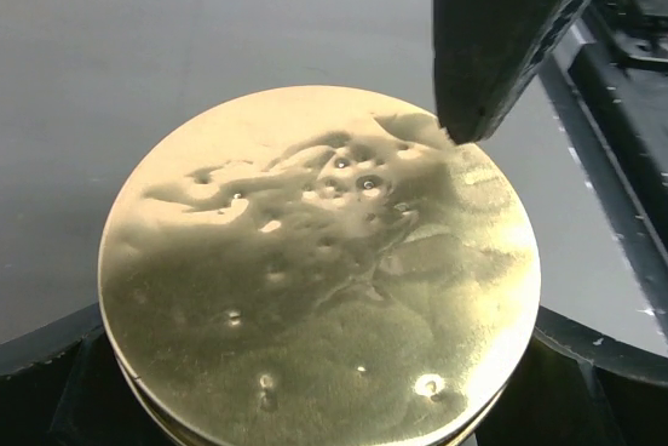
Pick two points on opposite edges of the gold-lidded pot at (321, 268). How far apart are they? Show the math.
Real span ≈ 7.7 cm
Opposite edges: (140, 164), (488, 409)
Span in the image = √((488 - 140)² + (409 - 164)²) = 426 px
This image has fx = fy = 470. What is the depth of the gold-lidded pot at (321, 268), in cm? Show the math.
Depth = focal length × real span / span in the image = 470 × 7.7 / 426 = 8.5 cm
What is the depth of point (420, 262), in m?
0.084
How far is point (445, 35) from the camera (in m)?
0.084
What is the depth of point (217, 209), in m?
0.090
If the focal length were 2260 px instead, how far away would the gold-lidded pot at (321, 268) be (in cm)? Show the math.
Depth = focal length × real span / span in the image = 2260 × 7.7 / 426 = 40.8 cm
